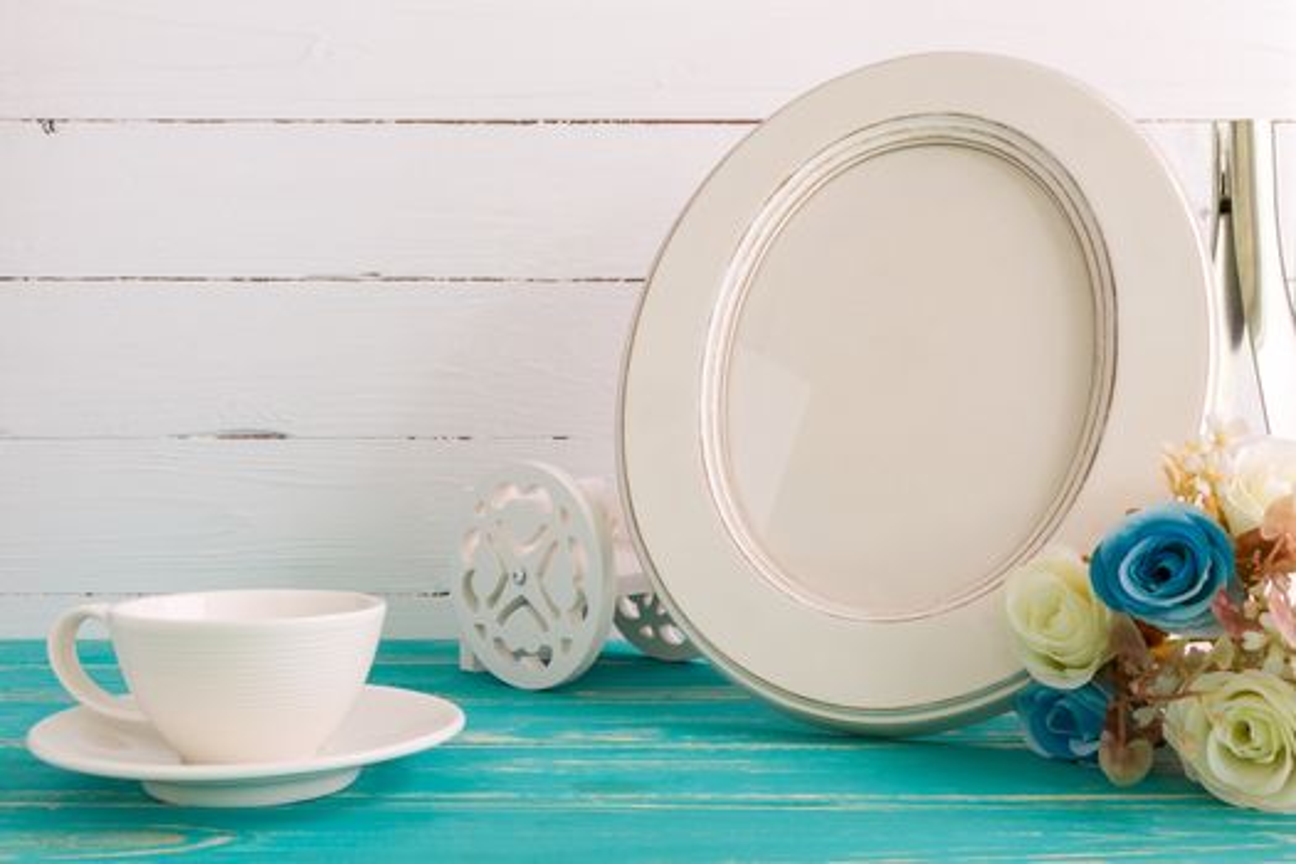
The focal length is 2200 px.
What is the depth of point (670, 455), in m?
0.877
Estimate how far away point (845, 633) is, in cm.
81.0
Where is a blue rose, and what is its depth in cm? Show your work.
Pixel: (1166, 569)
Edge pixels: (1089, 564), (1233, 571)
Size in pixels = sqrt((1233 - 1089)^2 + (571 - 564)^2) = 144 px
Real size: about 4.8 cm
Distance from the camera = focal length * real size / size in pixels = 2200 * 4.8 / 144 = 73.3 cm
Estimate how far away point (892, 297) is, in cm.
85.7
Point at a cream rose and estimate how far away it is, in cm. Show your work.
Pixel: (1057, 620)
Edge pixels: (1040, 556), (1075, 687)
Size in pixels = sqrt((1075 - 1040)^2 + (687 - 556)^2) = 136 px
Real size: about 4.6 cm
Distance from the camera = focal length * real size / size in pixels = 2200 * 4.6 / 136 = 74.4 cm
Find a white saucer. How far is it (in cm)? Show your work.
Pixel: (250, 781)
Edge pixels: (38, 756), (462, 726)
Size in pixels = sqrt((462 - 38)^2 + (756 - 726)^2) = 425 px
Real size: about 14.3 cm
Distance from the camera = focal length * real size / size in pixels = 2200 * 14.3 / 425 = 74.0 cm
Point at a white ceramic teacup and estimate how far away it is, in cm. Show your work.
Pixel: (230, 667)
Edge pixels: (55, 667), (369, 667)
Size in pixels = 369 - 55 = 314 px
Real size: about 10.3 cm
Distance from the camera = focal length * real size / size in pixels = 2200 * 10.3 / 314 = 72.2 cm
